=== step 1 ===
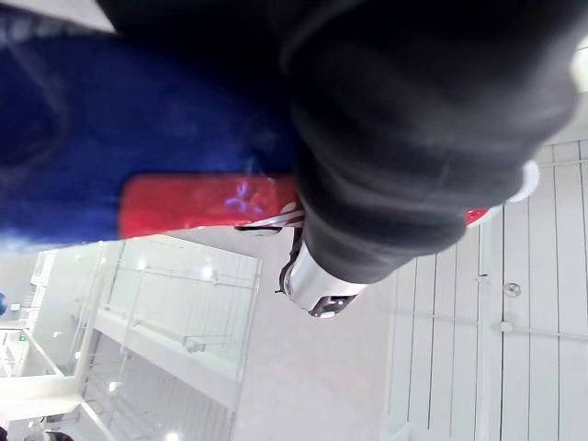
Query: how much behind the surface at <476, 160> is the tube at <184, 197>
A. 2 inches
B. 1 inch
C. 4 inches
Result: B. 1 inch
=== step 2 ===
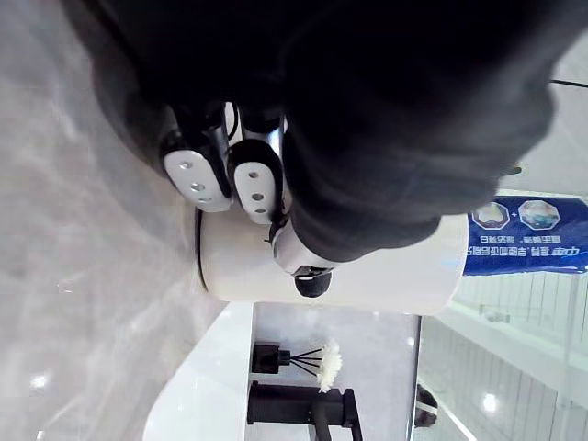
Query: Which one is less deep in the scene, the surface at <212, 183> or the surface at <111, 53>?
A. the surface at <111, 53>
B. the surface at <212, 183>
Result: A. the surface at <111, 53>
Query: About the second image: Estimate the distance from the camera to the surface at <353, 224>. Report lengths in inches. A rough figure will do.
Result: 3 inches
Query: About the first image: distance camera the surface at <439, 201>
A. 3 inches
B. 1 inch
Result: A. 3 inches
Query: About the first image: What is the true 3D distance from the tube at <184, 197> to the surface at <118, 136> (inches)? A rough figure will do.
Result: 1 inch
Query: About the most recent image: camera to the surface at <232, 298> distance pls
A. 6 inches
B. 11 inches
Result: A. 6 inches
